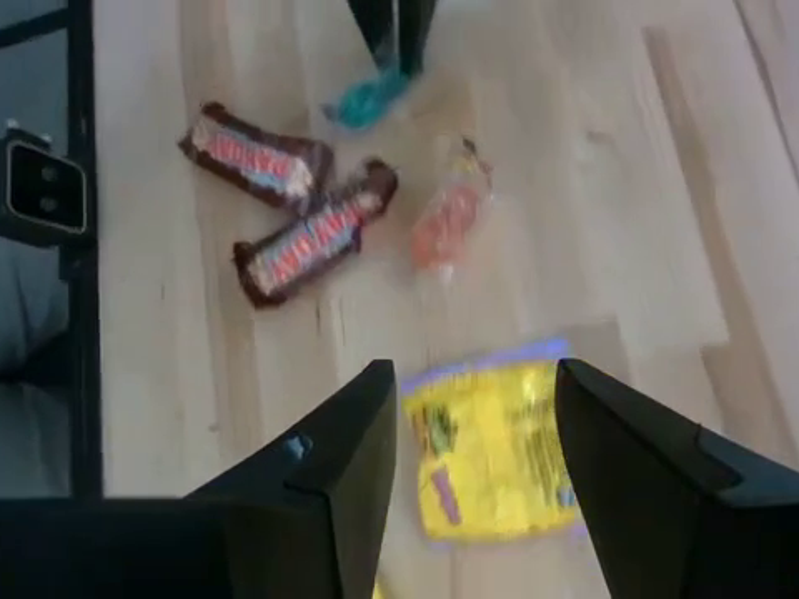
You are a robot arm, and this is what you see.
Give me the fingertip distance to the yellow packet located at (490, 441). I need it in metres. 0.133
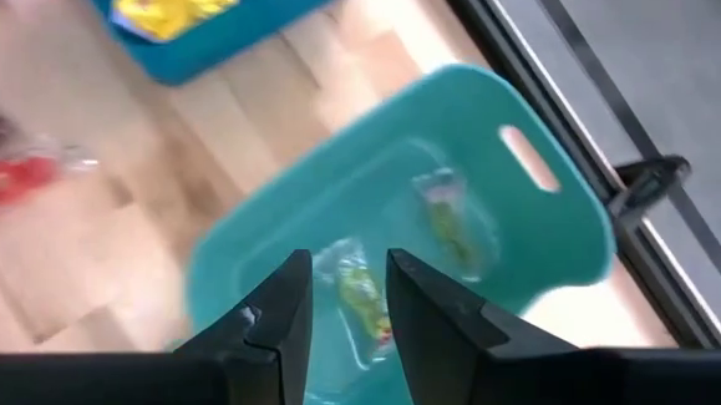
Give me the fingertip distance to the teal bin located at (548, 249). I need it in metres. 0.189
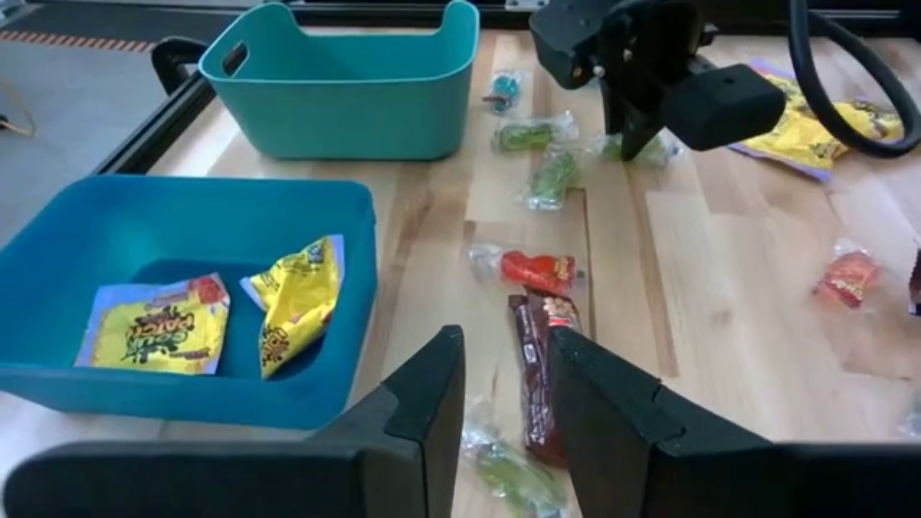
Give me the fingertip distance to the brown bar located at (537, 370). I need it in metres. 0.140
